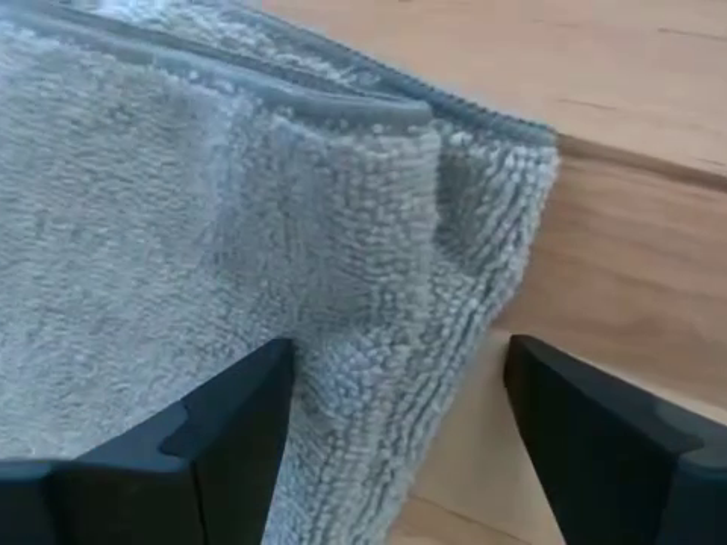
> Tell me the distance between the camera and the spot at pixel [526, 498]. Measure in m. Tell me briefly.
Maybe 0.102 metres.
> Quick one: the cloth near [168, 227] or the spot at pixel [659, 65], which is farther out from the camera? Tell me briefly.
The cloth near [168, 227] is farther.
> how far is the cloth near [168, 227] from the spot at pixel [209, 193] in real life
Measure in m. Tell me briefly.
About 0.014 metres.
> Which of the spot at pixel [268, 182] and the spot at pixel [34, 429] is at the front, depth-wise? Tell me briefly.
Going with the spot at pixel [268, 182].
> Checking: how far is the spot at pixel [209, 193] from my camera right now? Measure in m. Tell me briefly.
Roughly 0.110 metres from the viewpoint.
> Distance, the spot at pixel [268, 182] to the spot at pixel [34, 429]? Measure in m. Tell me briefly.
Estimated: 0.091 metres.
